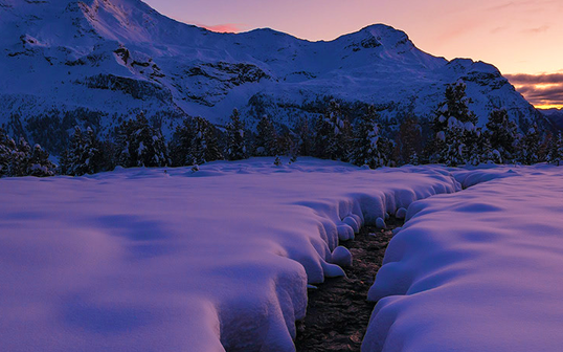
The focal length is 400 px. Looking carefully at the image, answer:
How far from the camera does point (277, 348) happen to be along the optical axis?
493cm

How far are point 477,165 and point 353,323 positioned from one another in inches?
1253

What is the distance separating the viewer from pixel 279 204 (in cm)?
1104

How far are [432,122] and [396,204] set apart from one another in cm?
2492

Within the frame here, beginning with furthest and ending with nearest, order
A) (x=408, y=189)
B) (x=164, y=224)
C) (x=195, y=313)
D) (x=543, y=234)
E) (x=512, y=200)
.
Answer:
(x=408, y=189), (x=512, y=200), (x=164, y=224), (x=543, y=234), (x=195, y=313)

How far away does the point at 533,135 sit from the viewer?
39.5 m

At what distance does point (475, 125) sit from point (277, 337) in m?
37.2

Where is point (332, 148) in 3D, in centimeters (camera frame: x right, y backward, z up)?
(590, -4445, 293)

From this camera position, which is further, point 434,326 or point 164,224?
point 164,224

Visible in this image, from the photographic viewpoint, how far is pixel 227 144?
47.3 m

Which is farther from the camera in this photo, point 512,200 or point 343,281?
point 512,200

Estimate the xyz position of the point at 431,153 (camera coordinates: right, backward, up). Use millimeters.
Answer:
(16247, -41189, 2425)

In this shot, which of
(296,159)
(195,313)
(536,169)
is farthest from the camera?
(296,159)

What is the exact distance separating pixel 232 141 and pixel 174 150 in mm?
6092

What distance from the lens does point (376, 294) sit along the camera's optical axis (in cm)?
620

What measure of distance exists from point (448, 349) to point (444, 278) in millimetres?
1993

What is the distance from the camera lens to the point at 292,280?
5.78 m

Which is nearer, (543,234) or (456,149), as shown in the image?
(543,234)

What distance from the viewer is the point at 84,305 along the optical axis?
414 centimetres

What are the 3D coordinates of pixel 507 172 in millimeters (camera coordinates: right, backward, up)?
(14951, -24349, 314)

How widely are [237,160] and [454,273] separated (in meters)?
39.8

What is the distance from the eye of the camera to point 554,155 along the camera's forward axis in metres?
36.3

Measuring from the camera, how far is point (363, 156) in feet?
127
